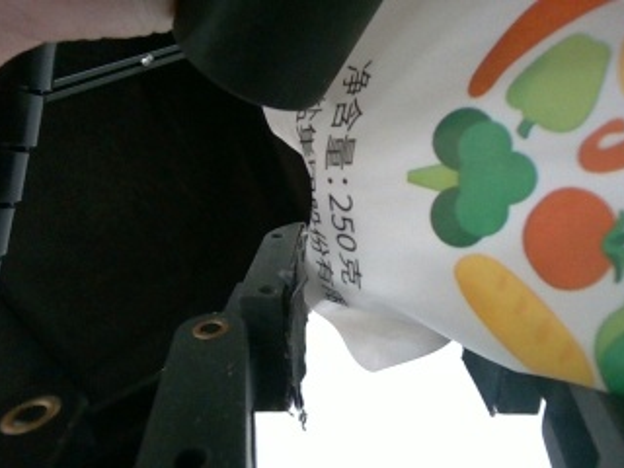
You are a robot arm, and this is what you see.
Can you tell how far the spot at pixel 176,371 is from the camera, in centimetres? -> 6.6 centimetres.
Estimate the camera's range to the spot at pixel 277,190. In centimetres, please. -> The depth is 138.2 centimetres.
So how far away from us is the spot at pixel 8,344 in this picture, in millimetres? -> About 939 millimetres from the camera.
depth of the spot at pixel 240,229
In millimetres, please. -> The spot at pixel 240,229 sits about 1284 millimetres away.
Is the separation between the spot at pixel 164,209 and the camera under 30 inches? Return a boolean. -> False
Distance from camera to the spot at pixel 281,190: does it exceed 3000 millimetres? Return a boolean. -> False
